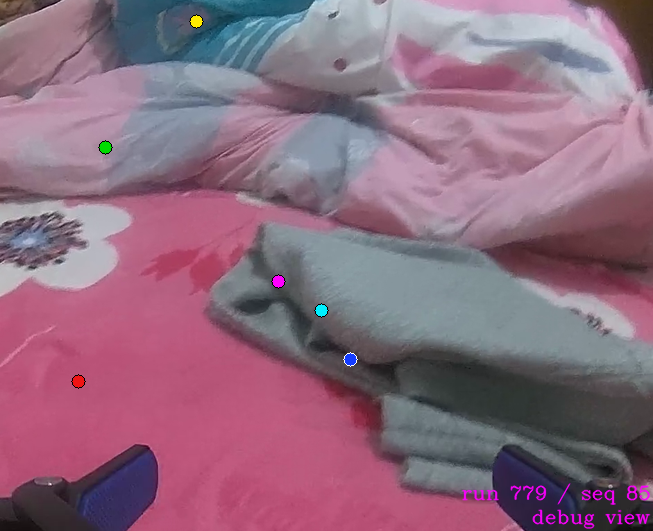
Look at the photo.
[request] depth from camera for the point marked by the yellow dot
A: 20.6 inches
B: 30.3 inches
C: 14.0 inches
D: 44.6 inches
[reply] B
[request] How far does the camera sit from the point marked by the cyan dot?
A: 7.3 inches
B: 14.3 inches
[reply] B
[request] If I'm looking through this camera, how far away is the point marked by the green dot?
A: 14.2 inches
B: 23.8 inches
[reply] B
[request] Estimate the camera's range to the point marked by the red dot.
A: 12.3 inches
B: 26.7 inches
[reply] A
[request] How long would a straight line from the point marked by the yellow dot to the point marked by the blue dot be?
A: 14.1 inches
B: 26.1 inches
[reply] B
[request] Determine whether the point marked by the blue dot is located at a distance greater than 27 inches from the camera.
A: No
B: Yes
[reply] A
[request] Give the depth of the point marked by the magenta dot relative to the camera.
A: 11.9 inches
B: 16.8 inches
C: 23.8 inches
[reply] B
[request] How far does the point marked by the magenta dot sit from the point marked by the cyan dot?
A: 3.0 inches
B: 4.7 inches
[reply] A
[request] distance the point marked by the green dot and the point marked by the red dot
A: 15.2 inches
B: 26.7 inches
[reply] A
